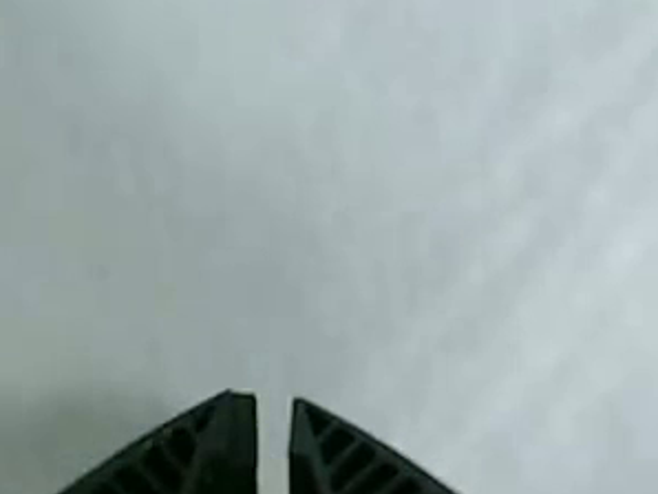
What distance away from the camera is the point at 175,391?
5.67 inches

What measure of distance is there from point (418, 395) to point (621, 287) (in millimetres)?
34

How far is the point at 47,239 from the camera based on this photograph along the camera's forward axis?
0.484 feet

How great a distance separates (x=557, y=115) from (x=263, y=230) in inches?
1.90

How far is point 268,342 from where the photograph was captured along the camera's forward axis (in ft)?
0.48

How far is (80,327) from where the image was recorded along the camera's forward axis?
14.5cm

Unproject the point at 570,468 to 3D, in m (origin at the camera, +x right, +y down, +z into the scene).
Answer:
(0.035, 0.032, 0.144)

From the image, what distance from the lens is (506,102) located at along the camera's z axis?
15.4cm

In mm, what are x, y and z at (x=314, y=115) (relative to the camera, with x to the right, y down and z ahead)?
(-2, -20, 152)

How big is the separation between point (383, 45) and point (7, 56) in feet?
0.19

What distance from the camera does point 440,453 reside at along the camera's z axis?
0.472 ft

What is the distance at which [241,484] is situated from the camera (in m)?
0.12

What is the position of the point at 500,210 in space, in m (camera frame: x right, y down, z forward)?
(0.026, -0.005, 0.151)

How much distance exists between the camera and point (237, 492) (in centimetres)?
11.8

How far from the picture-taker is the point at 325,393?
14.5cm

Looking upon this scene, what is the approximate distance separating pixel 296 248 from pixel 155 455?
0.04 m

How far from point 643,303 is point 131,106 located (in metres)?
0.08
